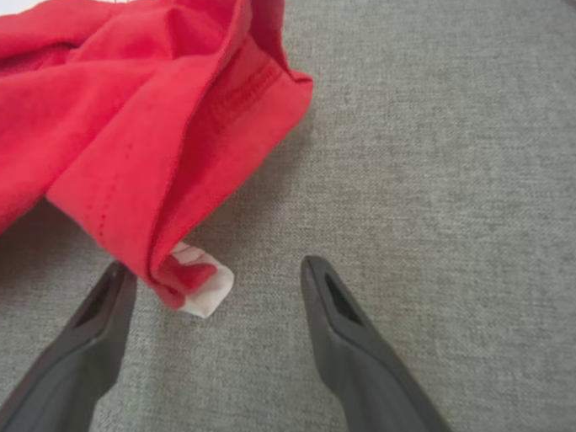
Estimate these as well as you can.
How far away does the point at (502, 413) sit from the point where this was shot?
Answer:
0.099 m
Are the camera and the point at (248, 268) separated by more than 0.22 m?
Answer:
No
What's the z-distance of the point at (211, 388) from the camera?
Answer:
0.107 m
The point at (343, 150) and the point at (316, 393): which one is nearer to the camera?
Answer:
The point at (316, 393)
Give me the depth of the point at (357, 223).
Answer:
0.123 m
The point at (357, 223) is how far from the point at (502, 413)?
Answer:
0.057 m
